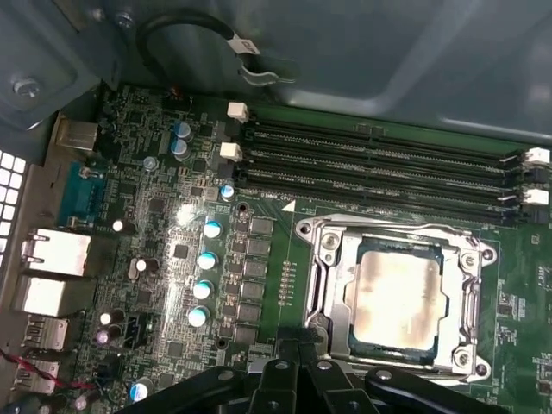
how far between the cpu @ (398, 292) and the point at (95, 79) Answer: Around 6.3 inches.
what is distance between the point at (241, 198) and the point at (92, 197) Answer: Around 2.9 inches.
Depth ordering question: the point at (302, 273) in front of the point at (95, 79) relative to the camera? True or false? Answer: False.
